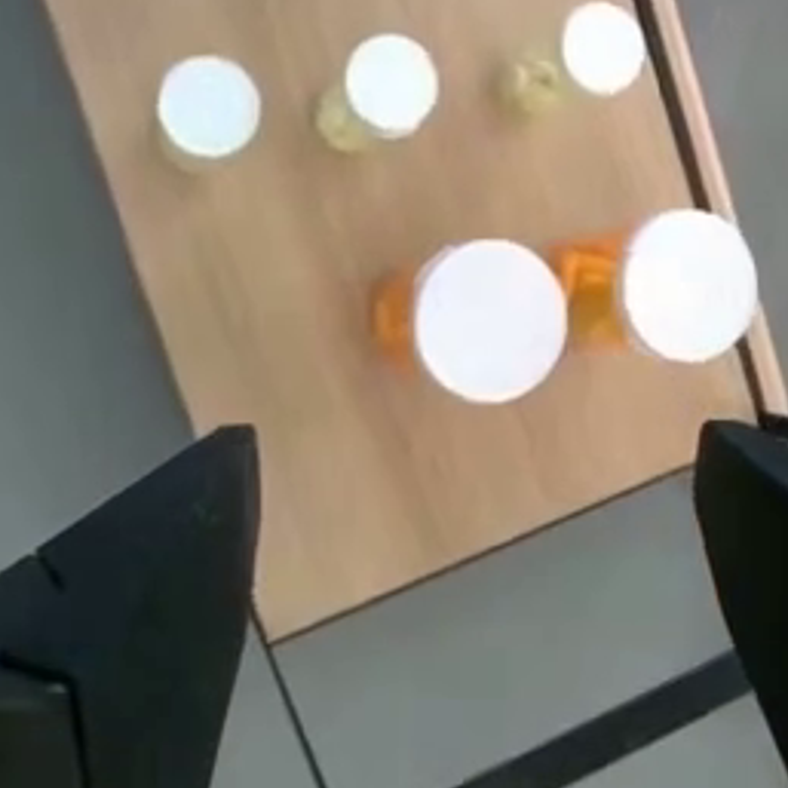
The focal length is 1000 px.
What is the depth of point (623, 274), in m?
0.291
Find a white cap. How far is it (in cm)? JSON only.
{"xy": [492, 317], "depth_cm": 27.8}
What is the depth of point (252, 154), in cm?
32.4
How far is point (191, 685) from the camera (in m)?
0.081
